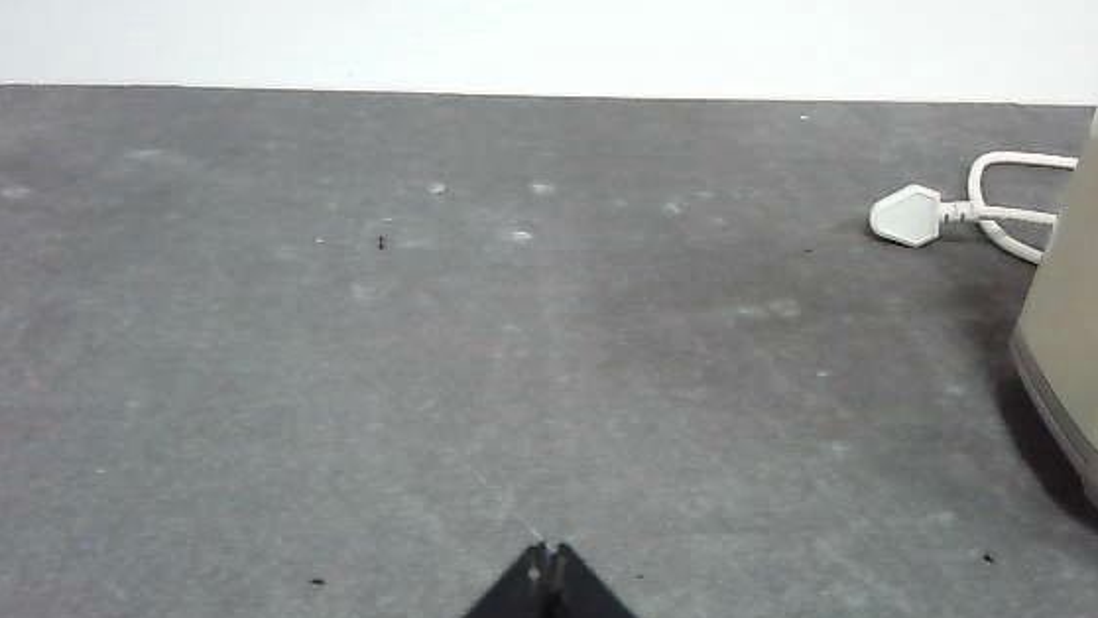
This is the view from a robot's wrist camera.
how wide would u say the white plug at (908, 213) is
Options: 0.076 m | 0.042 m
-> 0.042 m
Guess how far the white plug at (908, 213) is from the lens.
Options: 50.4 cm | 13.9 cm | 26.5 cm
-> 50.4 cm
